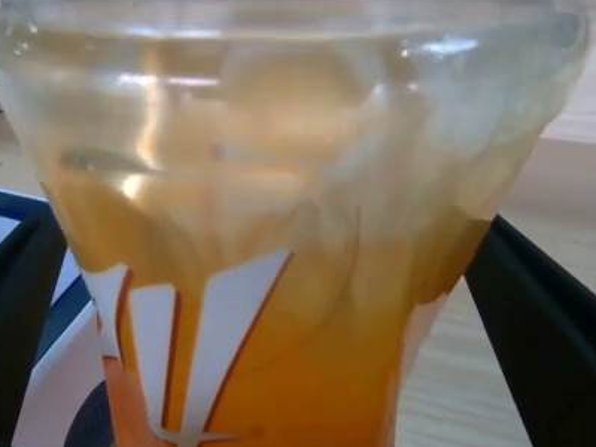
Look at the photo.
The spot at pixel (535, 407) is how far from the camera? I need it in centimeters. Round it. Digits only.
9
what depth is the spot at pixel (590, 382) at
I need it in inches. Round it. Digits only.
3
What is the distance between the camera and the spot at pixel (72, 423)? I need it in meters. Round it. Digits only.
0.14
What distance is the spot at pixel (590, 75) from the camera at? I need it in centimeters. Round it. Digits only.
41
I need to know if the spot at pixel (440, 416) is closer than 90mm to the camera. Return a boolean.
False
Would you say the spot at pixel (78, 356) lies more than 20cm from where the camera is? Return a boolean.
False
